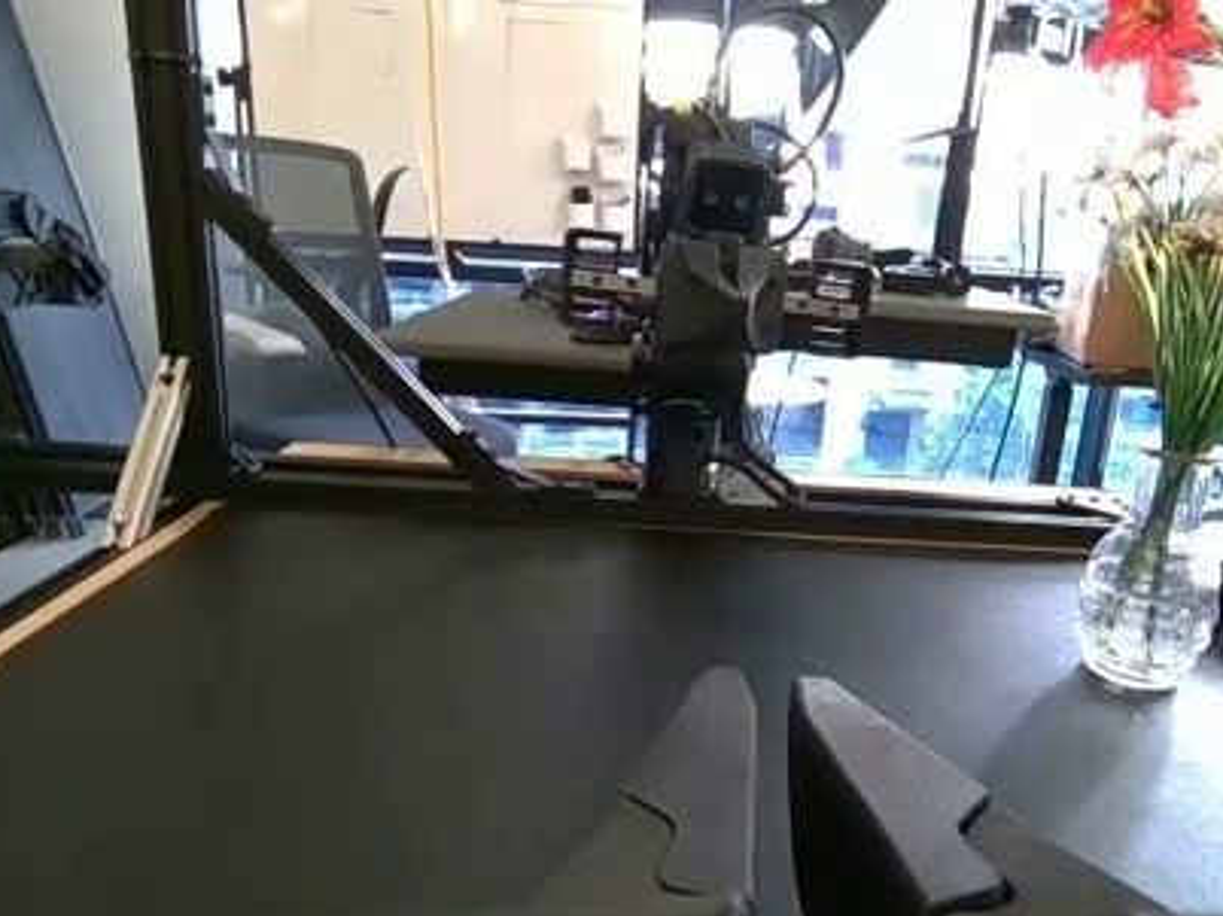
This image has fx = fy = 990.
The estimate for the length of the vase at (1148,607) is 13.1 cm.
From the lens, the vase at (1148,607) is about 53.3 cm away.
